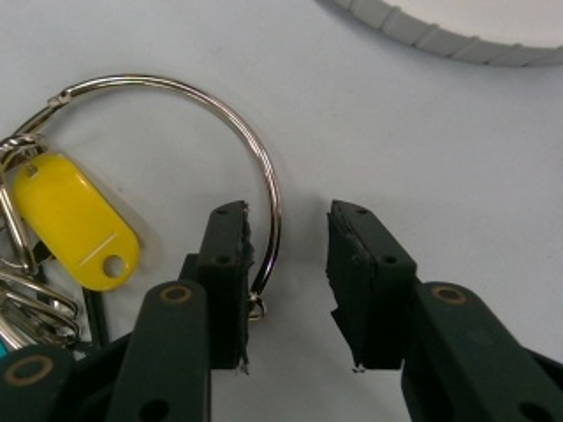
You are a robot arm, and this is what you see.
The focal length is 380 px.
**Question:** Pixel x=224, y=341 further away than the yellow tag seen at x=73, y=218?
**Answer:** Nope.

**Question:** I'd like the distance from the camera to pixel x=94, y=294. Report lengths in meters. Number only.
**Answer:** 0.118

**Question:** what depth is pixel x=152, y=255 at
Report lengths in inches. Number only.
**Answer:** 4.7

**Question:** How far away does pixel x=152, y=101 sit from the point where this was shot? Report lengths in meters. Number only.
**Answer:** 0.113

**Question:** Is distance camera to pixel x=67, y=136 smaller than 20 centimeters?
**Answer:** Yep.

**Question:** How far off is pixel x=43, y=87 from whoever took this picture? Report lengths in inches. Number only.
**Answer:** 4.4

